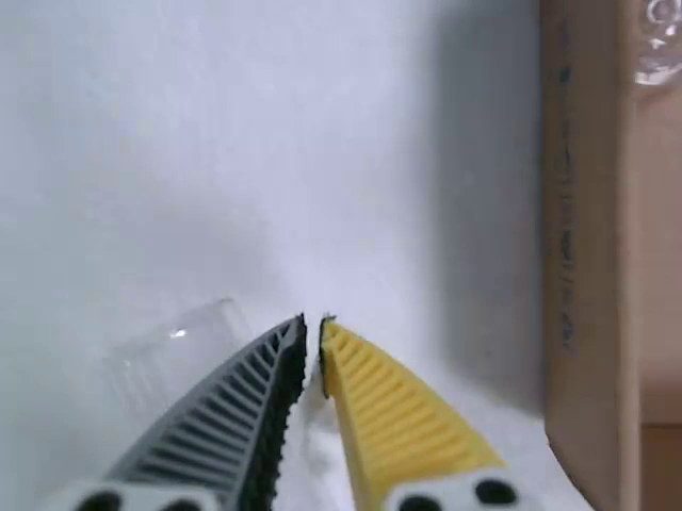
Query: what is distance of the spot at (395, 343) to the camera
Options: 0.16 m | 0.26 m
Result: 0.16 m
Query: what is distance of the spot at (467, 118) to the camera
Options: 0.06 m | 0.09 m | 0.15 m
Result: 0.15 m
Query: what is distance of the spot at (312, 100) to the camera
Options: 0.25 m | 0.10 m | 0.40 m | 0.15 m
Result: 0.15 m
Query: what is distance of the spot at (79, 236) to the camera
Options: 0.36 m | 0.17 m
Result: 0.17 m
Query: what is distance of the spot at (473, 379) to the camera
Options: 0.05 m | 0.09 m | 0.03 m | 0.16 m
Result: 0.16 m
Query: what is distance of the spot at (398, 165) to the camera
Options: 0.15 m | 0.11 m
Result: 0.15 m
